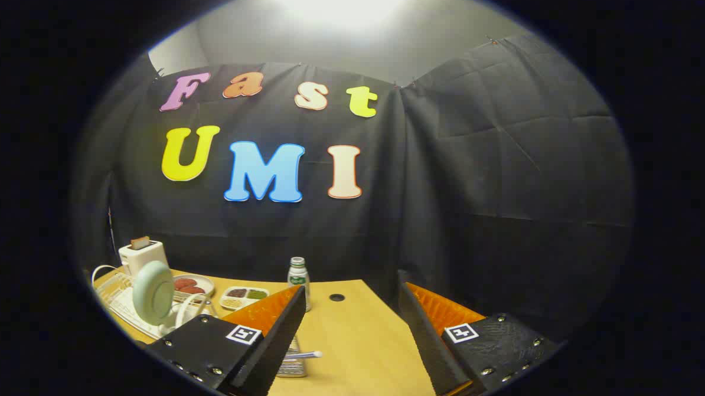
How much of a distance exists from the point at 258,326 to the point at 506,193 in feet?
2.600

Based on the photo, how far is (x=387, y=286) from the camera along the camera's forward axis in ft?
3.083

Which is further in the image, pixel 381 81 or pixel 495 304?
pixel 381 81

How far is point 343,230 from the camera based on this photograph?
920mm

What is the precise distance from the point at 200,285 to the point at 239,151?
0.664 m

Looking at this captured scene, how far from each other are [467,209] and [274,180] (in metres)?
0.839

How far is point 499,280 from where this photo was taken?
482 millimetres

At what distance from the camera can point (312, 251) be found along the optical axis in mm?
843

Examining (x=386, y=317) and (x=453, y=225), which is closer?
(x=386, y=317)

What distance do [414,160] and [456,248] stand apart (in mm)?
555

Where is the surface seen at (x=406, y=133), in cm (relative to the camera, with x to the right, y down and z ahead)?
(31.7, -44.7, 106.2)

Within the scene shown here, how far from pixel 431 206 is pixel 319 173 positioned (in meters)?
0.561

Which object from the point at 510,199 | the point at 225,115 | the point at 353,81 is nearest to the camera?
the point at 510,199

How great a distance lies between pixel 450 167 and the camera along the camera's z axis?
799mm

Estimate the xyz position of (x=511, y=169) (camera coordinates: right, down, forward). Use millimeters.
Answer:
(595, -140, 538)

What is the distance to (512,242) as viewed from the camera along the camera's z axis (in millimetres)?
487

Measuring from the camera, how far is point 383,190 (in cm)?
102.4

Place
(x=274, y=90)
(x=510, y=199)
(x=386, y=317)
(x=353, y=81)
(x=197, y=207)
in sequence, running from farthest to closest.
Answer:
(x=353, y=81) > (x=274, y=90) > (x=197, y=207) > (x=510, y=199) > (x=386, y=317)

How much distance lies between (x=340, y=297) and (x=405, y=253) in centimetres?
46.0

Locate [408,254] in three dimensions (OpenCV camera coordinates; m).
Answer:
(0.273, 0.314, 0.878)

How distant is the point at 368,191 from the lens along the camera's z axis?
0.993 m

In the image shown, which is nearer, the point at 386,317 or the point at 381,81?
the point at 386,317

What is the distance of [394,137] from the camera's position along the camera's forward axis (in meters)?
1.071
